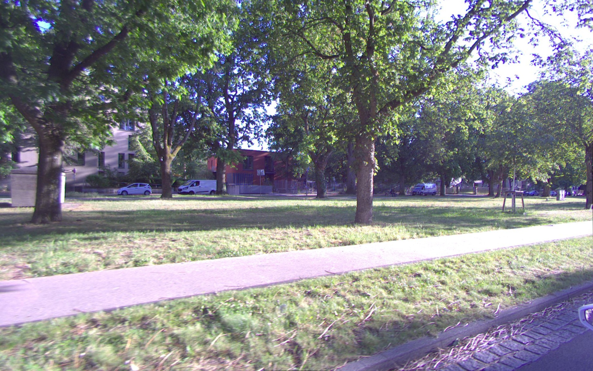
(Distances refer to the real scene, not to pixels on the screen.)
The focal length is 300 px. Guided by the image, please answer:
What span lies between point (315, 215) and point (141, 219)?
644 centimetres

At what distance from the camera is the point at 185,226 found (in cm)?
833

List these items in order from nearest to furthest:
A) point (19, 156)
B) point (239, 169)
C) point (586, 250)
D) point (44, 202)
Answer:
point (586, 250), point (44, 202), point (19, 156), point (239, 169)

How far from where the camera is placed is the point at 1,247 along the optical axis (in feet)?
17.7

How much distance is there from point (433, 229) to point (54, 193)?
10.8 meters

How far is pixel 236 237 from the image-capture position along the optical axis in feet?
22.8

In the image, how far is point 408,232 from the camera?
28.8 ft

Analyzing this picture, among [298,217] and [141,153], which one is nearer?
[298,217]

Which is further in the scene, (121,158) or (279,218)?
(121,158)

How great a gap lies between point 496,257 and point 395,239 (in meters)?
2.18

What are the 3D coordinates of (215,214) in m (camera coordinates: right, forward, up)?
(-3.10, 11.31, -0.96)

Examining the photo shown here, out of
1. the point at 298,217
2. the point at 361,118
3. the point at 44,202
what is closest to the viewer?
the point at 44,202

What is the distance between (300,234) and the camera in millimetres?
7742

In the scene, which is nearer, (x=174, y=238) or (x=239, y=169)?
(x=174, y=238)

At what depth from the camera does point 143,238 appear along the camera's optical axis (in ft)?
21.3

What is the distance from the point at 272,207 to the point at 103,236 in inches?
325

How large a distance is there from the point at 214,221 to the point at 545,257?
867 cm

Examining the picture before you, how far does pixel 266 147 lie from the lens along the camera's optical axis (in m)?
60.0

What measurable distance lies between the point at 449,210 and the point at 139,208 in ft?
48.1

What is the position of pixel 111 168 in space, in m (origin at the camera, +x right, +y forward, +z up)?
(-29.12, 47.31, 2.84)

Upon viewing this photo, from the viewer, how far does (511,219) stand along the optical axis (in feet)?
41.5

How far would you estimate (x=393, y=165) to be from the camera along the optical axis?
148 feet

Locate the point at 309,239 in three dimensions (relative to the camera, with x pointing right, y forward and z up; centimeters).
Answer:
(26, 712, -117)
